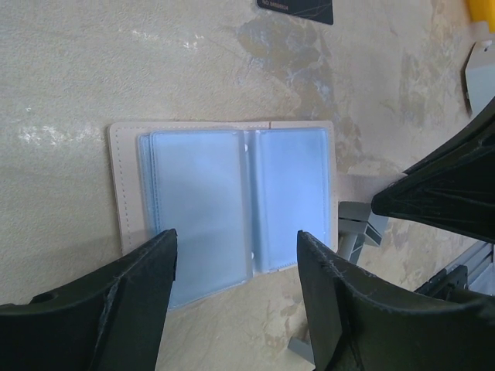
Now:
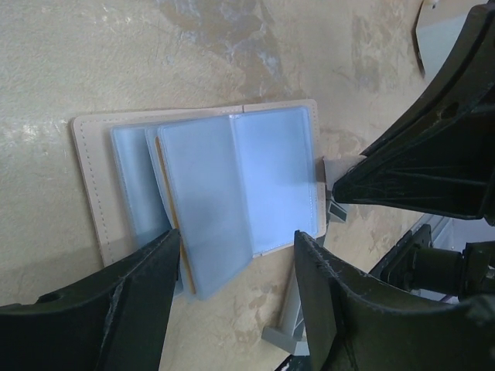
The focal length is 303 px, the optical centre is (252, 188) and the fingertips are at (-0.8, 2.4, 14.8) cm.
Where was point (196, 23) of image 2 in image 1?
[265, 52]
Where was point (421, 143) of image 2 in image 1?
[460, 166]
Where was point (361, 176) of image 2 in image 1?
[400, 191]
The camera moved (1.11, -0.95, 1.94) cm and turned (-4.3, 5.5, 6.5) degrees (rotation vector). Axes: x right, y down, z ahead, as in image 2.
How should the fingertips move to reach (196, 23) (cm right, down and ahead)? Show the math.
Same point in image 1: (265, 52)
Lens distortion: small
Corrected for the turn = (265, 52) rotated by (4.3, -5.5, -6.5) degrees = (218, 24)
Disparity in x = 218 − 196 = 22 px
Pixels from centre = 218 − 252 = -34 px
Depth = (focal length × move right − pixels from centre × move ahead) ÷ disparity = (303 × 1.11 − (-34) × 1.94) ÷ 22 = (336.33 − (-65.96)) ÷ 22 = 402.29 ÷ 22 = 18.3 cm
Right of the camera = (x − centre x) × depth ÷ focal length = (196 − 252) × 18.3 ÷ 303 = -3.4 cm
Down from the camera = (y − centre y) × depth ÷ focal length = (23 − 188) × 18.3 ÷ 303 = -10.0 cm
Offset = (right, down, depth) − fingertips = (-3.4, -10.0, 18.3) − (-0.8, 2.4, 14.8) = (-2.6, -12.4, 3.5) cm
Would the fingertips close on that exact spot? no
